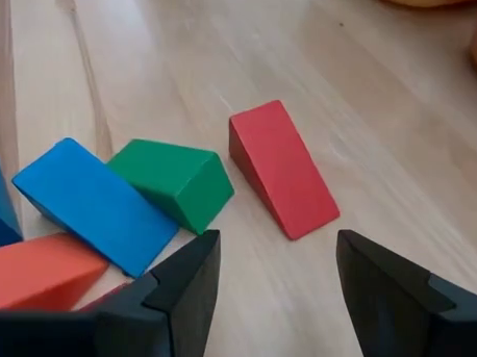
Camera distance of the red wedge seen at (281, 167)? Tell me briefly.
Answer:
Approximately 15.9 centimetres.
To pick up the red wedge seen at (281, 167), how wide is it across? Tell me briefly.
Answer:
Close to 3.3 centimetres.
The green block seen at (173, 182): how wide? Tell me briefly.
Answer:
That'd be about 3.1 centimetres.
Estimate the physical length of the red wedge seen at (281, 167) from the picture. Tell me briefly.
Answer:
Roughly 6.5 centimetres at its longest.
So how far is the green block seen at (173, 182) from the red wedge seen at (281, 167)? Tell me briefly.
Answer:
approx 5.0 centimetres
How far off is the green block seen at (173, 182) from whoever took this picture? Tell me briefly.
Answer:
I'd estimate 14.3 centimetres.
